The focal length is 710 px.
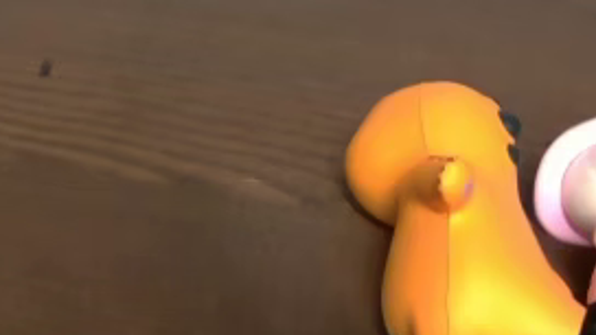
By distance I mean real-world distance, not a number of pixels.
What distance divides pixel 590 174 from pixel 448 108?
66 mm

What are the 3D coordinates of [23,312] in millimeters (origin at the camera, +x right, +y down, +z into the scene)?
(-108, 56, 276)

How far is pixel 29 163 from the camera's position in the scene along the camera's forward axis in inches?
13.17

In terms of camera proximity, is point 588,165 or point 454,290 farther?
point 588,165

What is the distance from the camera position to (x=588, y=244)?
0.315 meters

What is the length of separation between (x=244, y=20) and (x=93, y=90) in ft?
0.365

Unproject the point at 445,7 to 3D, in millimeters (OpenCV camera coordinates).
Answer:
(96, -106, 470)

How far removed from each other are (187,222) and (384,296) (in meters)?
0.097

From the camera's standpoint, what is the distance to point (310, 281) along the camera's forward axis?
301 millimetres

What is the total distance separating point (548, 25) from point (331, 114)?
0.176 meters

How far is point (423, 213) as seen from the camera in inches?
10.38

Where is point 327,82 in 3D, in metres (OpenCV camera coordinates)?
(0.016, -0.048, 0.400)

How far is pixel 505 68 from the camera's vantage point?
0.422m

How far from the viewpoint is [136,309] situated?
0.928ft

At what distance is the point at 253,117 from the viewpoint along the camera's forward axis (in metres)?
0.374

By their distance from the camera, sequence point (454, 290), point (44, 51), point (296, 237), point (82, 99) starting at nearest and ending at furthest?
point (454, 290) < point (296, 237) < point (82, 99) < point (44, 51)

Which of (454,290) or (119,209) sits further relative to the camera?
(119,209)

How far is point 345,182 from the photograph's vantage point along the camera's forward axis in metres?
0.344

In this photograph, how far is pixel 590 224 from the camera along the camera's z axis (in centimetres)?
30.5

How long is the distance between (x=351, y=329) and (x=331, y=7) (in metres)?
0.241

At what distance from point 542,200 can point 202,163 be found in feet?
0.502

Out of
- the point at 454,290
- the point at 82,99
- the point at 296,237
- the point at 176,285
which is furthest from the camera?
the point at 82,99

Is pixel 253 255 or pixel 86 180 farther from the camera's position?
pixel 86 180
